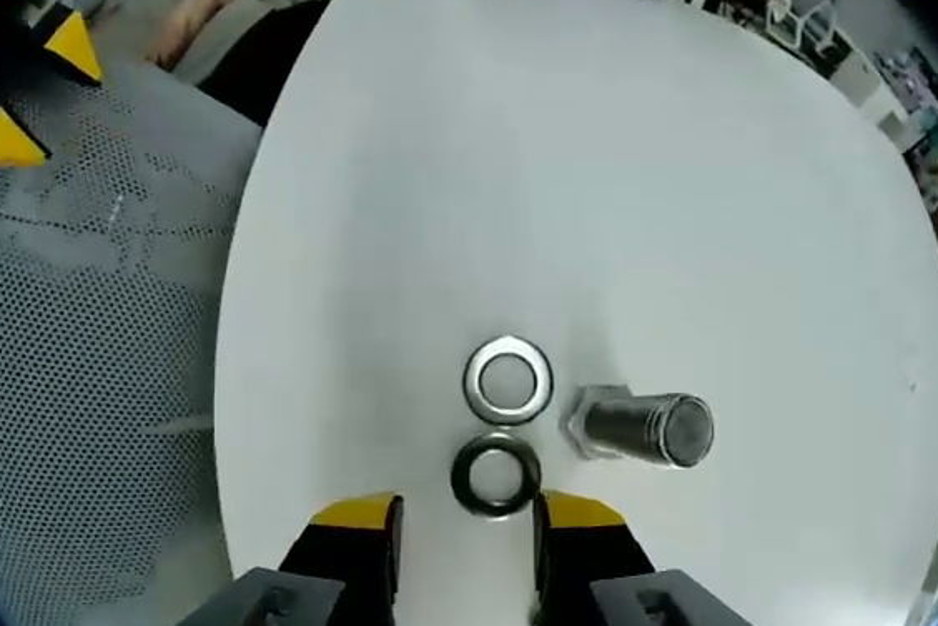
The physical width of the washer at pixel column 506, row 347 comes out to 1.4 inches.
